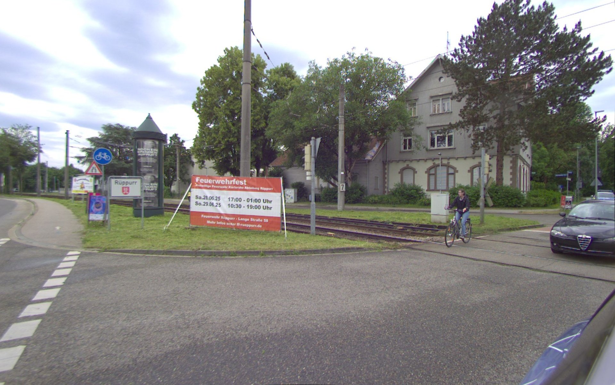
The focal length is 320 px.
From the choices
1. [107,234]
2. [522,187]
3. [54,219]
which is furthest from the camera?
[522,187]

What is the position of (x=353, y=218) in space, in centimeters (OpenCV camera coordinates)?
(274, 159, 1749)

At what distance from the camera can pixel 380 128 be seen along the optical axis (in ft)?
98.3

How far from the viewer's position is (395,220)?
16.4 metres

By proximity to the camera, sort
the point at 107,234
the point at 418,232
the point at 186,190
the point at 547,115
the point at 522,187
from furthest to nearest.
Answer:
1. the point at 522,187
2. the point at 547,115
3. the point at 418,232
4. the point at 186,190
5. the point at 107,234

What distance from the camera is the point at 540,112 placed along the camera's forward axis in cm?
2397

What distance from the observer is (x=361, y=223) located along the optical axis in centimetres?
1644

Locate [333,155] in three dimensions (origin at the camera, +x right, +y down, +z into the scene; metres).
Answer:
(3.43, -3.72, 36.42)

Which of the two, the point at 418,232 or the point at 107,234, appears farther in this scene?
the point at 418,232

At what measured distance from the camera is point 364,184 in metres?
34.9

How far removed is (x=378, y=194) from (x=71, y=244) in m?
28.3

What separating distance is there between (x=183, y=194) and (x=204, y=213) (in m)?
0.99

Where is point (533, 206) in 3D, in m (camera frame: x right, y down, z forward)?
(19.49, 1.45, 26.90)

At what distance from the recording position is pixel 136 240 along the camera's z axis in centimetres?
834

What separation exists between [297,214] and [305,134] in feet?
42.8

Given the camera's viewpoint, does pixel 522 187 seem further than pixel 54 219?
Yes

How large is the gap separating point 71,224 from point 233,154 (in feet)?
119

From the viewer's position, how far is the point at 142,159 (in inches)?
647

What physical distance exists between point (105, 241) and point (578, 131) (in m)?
30.0

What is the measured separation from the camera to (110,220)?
12949 millimetres

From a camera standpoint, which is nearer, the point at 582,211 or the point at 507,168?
the point at 582,211

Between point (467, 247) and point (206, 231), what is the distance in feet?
26.0

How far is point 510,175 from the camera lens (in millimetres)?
29475
